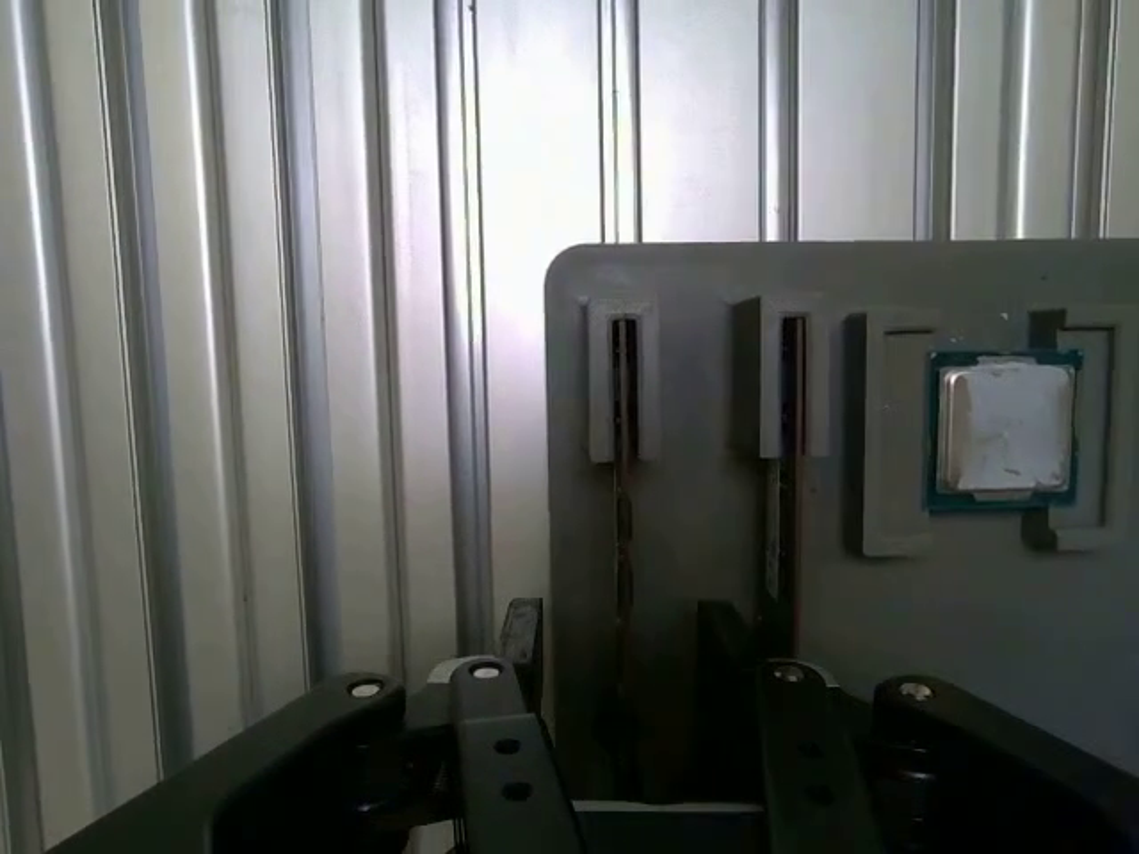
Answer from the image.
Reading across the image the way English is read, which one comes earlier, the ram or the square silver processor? the ram
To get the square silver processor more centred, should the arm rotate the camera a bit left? no
